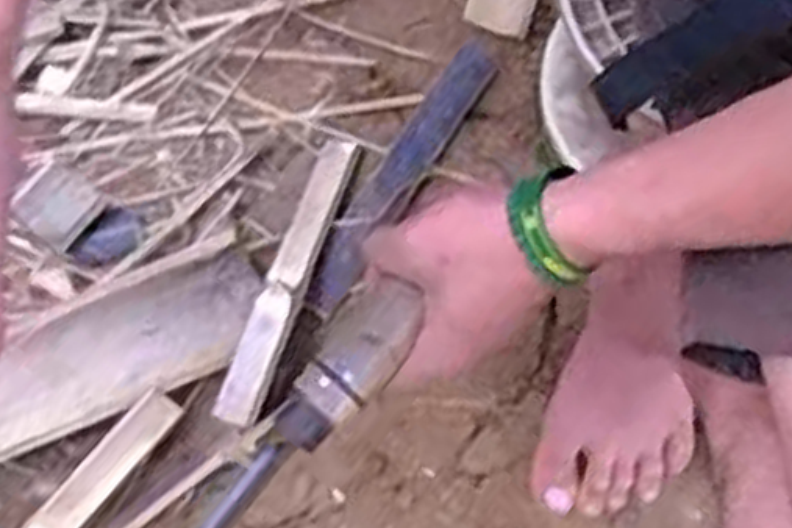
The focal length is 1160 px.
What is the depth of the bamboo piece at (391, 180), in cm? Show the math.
Edge pixels: (487, 48), (311, 306)
Actual size ~ 21.7 cm
Apparent size = sqrt((487 - 311)**2 + (306 - 48)**2) = 312 px
Distance from the camera = focal length * actual size / apparent size = 1160 * 21.7 / 312 = 80.7 cm
